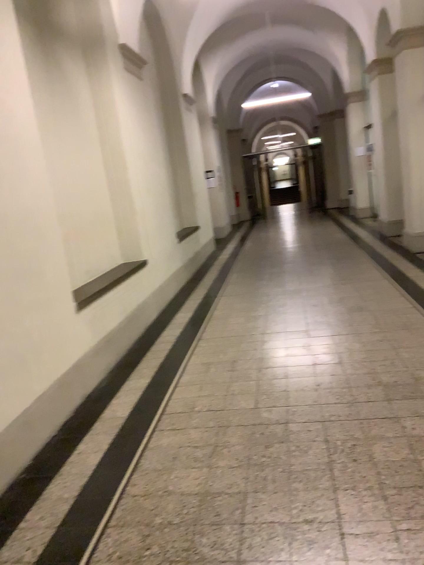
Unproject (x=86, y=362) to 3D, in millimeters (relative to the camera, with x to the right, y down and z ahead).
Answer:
(-928, 637, 3490)

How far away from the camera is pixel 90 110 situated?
4711 mm

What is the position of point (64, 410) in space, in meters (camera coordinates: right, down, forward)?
(-0.97, 0.89, 3.11)

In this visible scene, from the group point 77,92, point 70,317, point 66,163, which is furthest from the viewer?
point 77,92

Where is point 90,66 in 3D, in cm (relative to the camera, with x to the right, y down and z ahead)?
(-125, -218, 487)

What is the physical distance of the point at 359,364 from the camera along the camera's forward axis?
337 centimetres

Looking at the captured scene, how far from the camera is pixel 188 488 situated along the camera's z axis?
2.27 metres

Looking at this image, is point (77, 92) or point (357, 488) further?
point (77, 92)

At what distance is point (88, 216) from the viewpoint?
4391 millimetres

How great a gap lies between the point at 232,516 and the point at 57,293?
1.84 metres

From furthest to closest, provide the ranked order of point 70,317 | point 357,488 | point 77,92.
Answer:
point 77,92 > point 70,317 > point 357,488

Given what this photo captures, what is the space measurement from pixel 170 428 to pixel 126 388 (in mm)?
798

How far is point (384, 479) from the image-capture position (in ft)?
6.98

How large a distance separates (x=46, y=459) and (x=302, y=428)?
148 cm

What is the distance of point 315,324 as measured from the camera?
435 cm

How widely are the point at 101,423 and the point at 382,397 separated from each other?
1.77 m

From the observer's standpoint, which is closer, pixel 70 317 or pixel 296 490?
pixel 296 490

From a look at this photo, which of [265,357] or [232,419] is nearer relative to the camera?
[232,419]

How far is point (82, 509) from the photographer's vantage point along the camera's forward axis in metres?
2.22

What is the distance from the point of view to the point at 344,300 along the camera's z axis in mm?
4949

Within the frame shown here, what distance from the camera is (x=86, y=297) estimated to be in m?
3.66

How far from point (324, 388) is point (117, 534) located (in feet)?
5.27

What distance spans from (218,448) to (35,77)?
8.88 ft
